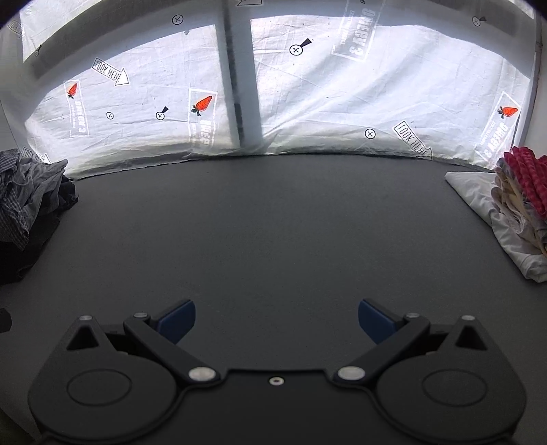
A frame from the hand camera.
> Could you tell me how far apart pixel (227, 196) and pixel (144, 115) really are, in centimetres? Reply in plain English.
The Euclidean distance from pixel (227, 196) to pixel (144, 115) measures 40.0 centimetres.
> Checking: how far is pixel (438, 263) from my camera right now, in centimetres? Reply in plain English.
The camera is separated from pixel (438, 263) by 34.8 centimetres.
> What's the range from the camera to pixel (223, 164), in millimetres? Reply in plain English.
The distance from the camera to pixel (223, 164) is 623 millimetres.
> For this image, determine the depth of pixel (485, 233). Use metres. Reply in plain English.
Seen from the camera, pixel (485, 233) lies at a depth of 0.384 metres.
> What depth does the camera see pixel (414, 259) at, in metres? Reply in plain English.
The camera is separated from pixel (414, 259) by 0.359 metres.
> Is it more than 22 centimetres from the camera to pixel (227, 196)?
Yes.
